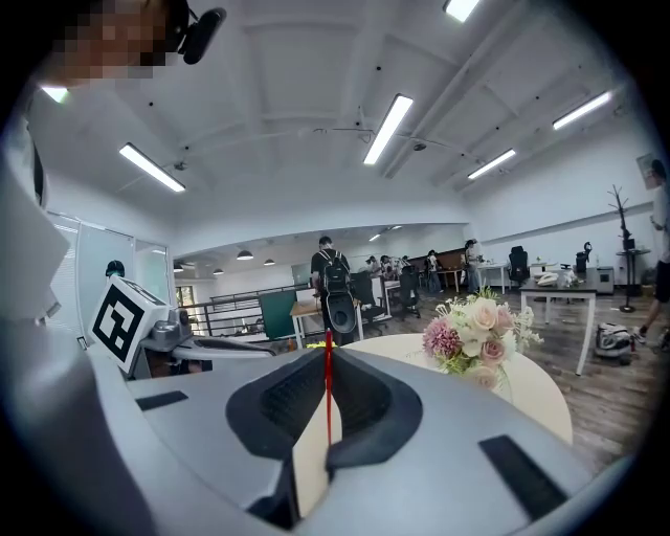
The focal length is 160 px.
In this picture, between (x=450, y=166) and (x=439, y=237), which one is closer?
(x=450, y=166)

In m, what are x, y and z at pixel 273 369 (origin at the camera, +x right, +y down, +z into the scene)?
(-0.031, 0.052, 0.072)

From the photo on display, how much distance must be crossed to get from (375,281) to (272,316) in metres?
2.085

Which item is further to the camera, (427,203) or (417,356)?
(427,203)

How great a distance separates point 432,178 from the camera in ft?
11.437

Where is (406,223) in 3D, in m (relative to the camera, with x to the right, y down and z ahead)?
(1.715, -1.075, 3.415)

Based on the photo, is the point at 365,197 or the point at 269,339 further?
the point at 365,197

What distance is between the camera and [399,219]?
3.391 m

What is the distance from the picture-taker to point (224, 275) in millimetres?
4006

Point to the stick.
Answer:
(329, 361)

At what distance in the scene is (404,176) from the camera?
343.7cm

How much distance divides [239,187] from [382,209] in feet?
10.298

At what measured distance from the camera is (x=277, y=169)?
293.2 centimetres

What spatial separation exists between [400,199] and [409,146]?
1.253m

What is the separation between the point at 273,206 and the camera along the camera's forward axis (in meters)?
2.923

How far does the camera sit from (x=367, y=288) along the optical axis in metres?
2.933

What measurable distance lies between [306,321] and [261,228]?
2.004 meters

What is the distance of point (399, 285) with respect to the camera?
300.8 centimetres
